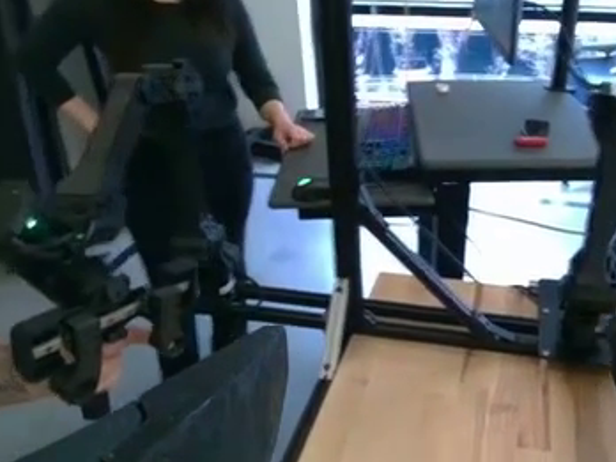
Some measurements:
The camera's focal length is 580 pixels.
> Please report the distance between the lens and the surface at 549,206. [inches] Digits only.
116.6
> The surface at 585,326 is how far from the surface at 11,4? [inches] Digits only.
100.5
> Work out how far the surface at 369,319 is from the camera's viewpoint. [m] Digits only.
0.935
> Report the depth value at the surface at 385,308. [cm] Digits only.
96.7
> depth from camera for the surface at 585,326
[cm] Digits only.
80.4
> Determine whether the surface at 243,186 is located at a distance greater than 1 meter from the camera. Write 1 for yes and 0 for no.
1
